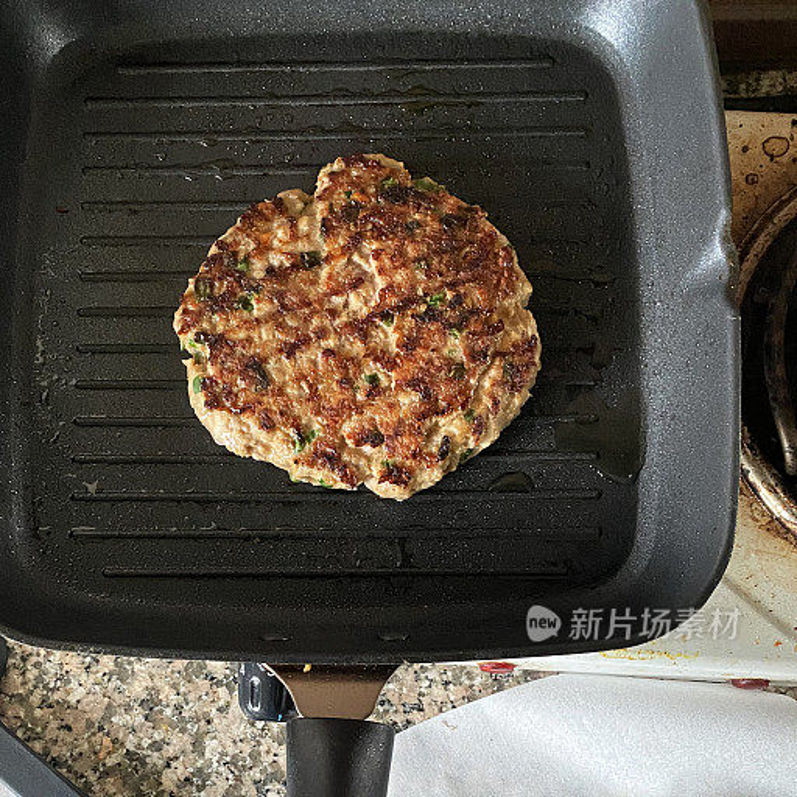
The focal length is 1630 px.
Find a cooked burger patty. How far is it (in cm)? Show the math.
Pixel: (361, 330)
Edges: (184, 343), (533, 318)
Span in pixels = √((533 - 184)² + (343 - 318)²) = 350 px
Real span ≈ 12.6 cm
Distance from the camera = focal length · real span / span in pixels = 1630 · 12.6 / 350 = 58.7 cm
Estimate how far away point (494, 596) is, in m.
0.596
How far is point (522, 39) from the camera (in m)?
0.618
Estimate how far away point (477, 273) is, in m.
0.586
